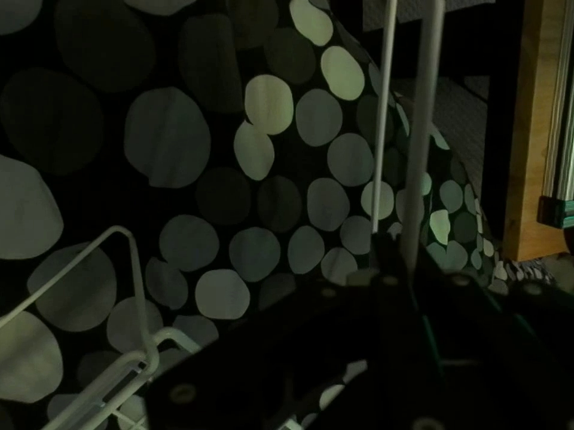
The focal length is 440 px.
(1) Say whether point (518, 219) sits closer to the lens than point (213, 277) does. Yes or no?
Solution: No
(2) How far away does point (447, 180) sit from the point where this was shot? Answer in a sentence.
Solution: Looking through the camera, point (447, 180) is about 54.8 cm away.
(3) How far does point (547, 119) sit from point (179, 238)? Answer in a sentence.
Solution: The estimated distance from point (547, 119) to point (179, 238) is 47.6 cm.
(4) So how far is point (447, 180) from point (203, 78)? Answer in a sentence.
Solution: The direct distance between point (447, 180) and point (203, 78) works out to 32.8 cm.
